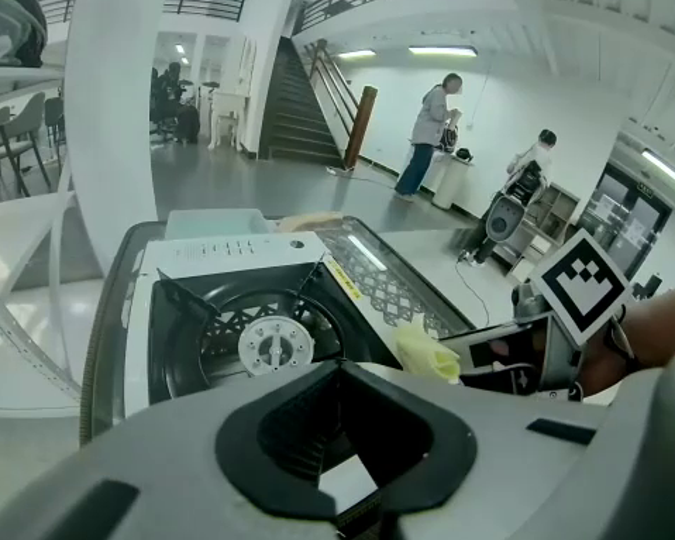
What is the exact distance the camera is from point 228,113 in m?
2.222

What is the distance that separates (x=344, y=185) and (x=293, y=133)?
1170 mm

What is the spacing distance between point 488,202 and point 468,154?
2.416 ft

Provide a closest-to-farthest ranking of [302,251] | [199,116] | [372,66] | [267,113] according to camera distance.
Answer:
1. [302,251]
2. [267,113]
3. [199,116]
4. [372,66]

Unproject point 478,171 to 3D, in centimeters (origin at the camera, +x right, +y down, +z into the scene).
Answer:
(201.8, -137.8, 252.5)

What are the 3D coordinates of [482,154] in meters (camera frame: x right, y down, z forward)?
(2.064, -1.602, 2.417)

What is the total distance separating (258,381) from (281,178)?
249.8 centimetres

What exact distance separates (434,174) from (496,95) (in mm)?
1517

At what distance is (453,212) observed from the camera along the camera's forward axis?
2.970 meters

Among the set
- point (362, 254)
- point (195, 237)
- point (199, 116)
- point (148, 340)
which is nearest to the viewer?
point (148, 340)

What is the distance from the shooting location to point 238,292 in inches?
8.46

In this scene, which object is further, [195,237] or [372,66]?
[372,66]

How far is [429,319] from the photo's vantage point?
407 mm

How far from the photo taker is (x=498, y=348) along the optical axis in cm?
14.3

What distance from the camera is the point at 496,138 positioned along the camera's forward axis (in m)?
2.215

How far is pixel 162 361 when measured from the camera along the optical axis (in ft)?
0.452

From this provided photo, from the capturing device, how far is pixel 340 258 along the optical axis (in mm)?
493

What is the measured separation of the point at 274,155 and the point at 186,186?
1.226 meters

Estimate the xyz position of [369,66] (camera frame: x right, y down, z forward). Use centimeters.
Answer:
(66.6, -400.9, 315.1)

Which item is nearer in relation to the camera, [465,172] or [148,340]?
[148,340]

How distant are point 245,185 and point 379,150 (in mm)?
2792

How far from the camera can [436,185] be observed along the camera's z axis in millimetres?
2963

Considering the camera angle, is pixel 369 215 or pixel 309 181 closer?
pixel 369 215
